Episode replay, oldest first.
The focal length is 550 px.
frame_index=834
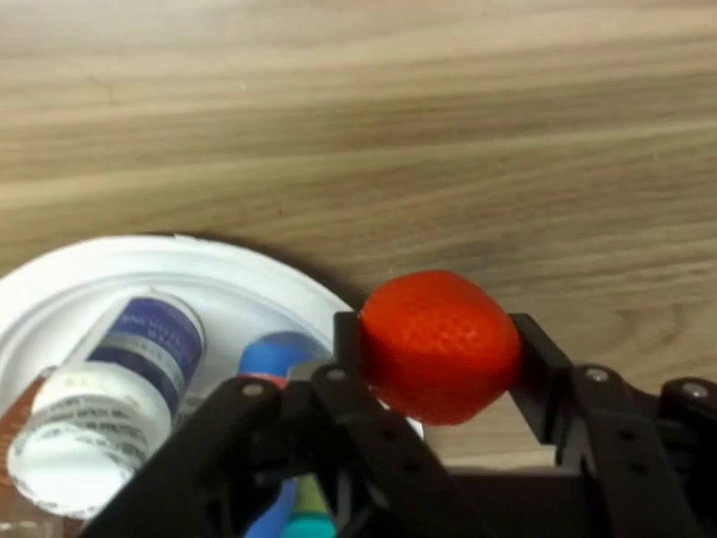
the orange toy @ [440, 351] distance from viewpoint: 15 cm
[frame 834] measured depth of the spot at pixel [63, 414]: 16 cm
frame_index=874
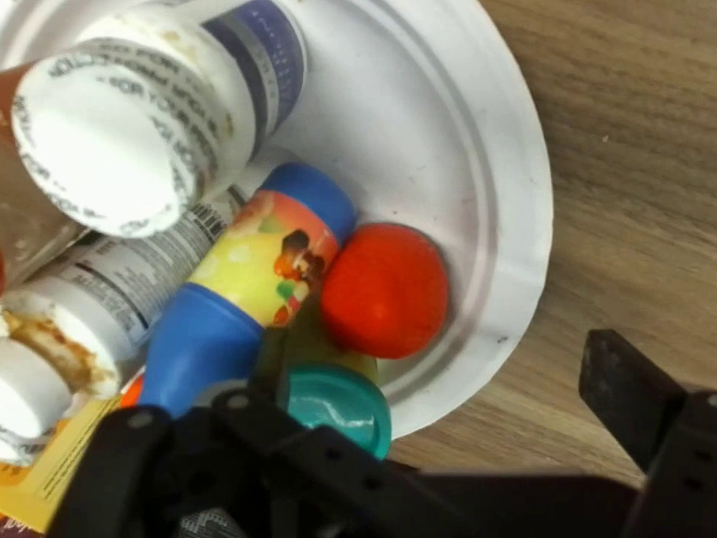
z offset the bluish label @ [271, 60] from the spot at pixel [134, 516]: 6 cm
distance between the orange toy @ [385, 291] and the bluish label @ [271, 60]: 7 cm
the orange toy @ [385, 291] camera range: 17 cm
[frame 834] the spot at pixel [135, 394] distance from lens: 18 cm
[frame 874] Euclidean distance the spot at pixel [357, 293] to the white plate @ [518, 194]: 6 cm
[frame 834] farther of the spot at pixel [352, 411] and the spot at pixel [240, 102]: The spot at pixel [240, 102]
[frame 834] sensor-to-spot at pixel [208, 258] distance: 21 cm
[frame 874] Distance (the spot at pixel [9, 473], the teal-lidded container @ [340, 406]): 15 cm
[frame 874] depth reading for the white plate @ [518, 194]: 16 cm
